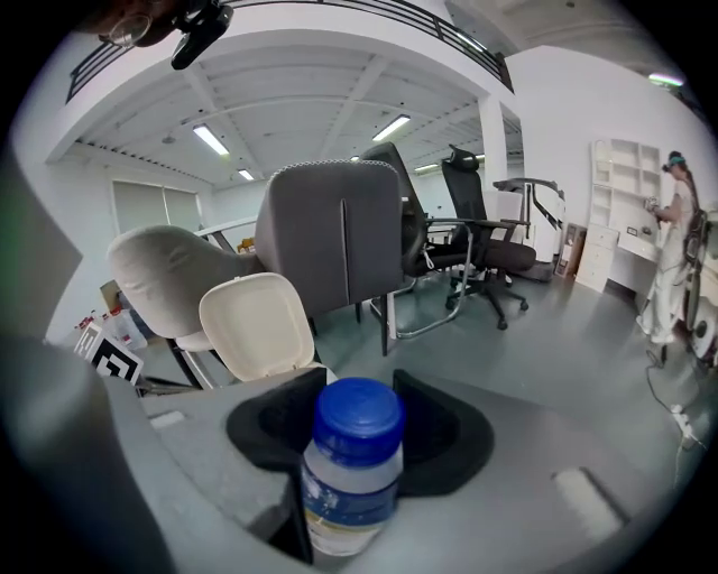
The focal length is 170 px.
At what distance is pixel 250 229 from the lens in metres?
5.132

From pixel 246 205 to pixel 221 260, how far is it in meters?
5.988

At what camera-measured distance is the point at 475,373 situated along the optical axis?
65.8 cm

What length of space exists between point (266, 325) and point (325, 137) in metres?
4.546

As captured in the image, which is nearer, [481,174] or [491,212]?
[491,212]

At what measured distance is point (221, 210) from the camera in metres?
4.275

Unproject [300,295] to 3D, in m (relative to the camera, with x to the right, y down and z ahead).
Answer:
(-0.164, 0.027, 0.450)

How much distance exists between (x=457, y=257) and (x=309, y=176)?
86.4 centimetres

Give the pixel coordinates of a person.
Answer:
[673, 247]

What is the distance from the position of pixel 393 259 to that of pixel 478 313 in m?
0.977

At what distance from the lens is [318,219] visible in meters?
0.353

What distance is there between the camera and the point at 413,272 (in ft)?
2.640

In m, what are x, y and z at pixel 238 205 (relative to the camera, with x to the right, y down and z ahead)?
(-3.906, -2.584, 4.460)

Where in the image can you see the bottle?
(350, 481)

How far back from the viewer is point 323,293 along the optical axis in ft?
1.569

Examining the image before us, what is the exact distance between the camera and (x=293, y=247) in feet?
1.203

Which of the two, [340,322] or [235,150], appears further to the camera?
[235,150]

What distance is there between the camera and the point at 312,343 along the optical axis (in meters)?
0.341

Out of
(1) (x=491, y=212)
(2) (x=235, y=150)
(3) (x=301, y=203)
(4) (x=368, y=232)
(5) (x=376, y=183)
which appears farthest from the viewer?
(2) (x=235, y=150)
